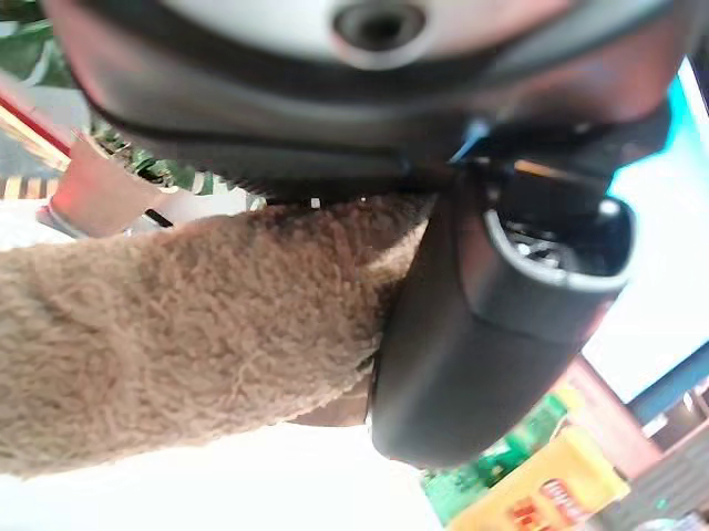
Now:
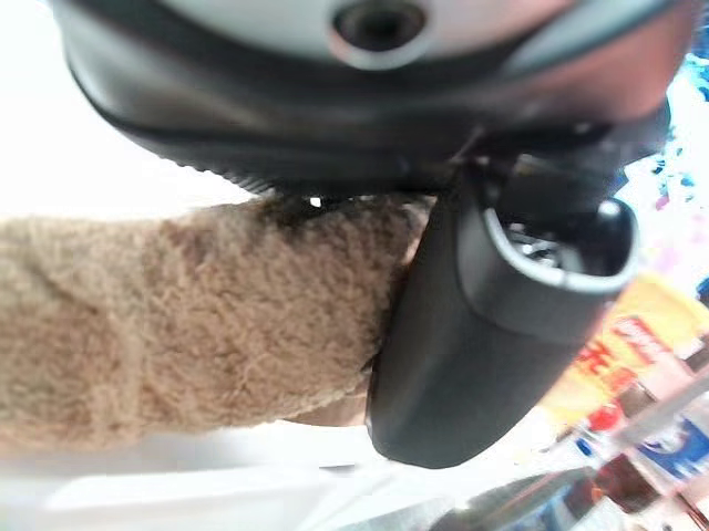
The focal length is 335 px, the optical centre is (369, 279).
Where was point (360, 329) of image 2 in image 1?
moved
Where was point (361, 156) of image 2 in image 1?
on the gripper
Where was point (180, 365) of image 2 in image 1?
moved
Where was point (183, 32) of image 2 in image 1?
on the gripper
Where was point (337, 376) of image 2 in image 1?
moved
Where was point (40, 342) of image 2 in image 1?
moved
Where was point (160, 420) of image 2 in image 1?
moved
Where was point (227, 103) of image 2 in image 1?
on the gripper
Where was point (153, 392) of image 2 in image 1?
moved
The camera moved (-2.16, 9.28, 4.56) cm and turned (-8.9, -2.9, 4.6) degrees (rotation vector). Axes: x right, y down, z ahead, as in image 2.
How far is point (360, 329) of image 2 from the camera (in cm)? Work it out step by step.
Match in image 1: it moved, so can't triangulate
Estimated depth ≈ 8.2 cm
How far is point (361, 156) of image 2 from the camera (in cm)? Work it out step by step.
Match in image 1: it moves with the camera, so can't triangulate
Estimated depth ≈ 6.1 cm
